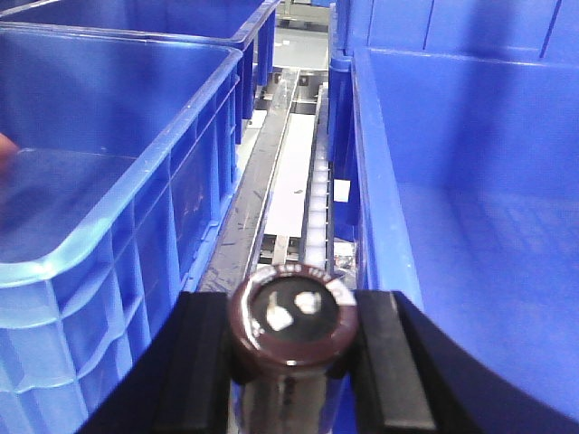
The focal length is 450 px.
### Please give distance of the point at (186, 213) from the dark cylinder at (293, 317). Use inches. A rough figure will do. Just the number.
11

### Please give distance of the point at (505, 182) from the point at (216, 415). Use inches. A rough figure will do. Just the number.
21

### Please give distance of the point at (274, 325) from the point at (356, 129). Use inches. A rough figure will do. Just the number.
10

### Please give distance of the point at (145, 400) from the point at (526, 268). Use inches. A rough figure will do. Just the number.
18

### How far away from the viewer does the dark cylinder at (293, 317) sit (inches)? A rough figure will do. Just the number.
4

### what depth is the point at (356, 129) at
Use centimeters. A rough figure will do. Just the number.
33

